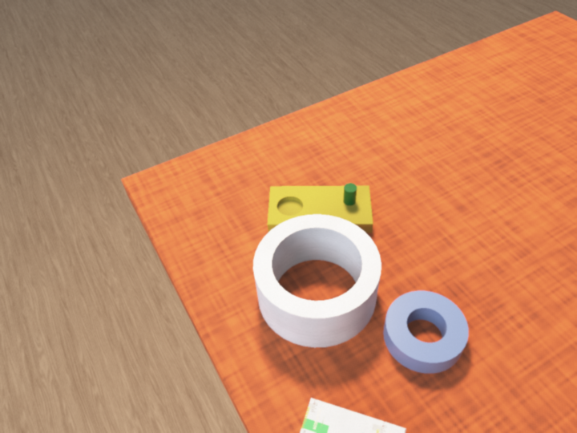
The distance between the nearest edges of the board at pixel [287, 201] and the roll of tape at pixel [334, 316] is 18 mm.
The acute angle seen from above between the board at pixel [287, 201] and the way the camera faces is 86 degrees.
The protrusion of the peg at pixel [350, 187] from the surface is 20 mm.
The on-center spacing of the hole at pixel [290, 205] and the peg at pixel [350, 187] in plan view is 61 mm.
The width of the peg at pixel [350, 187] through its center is 13 mm.
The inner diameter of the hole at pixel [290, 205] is 27 mm.
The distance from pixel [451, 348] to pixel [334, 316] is 97 mm.
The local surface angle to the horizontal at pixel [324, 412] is 0 degrees.
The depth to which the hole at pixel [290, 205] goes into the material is 6 mm.
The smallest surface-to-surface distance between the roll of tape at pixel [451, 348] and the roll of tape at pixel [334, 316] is 13 mm.
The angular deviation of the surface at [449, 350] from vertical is 90 degrees.
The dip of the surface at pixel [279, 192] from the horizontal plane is 0 degrees.
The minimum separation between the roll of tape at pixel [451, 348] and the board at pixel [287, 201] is 85 mm.
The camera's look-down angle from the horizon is 48 degrees.
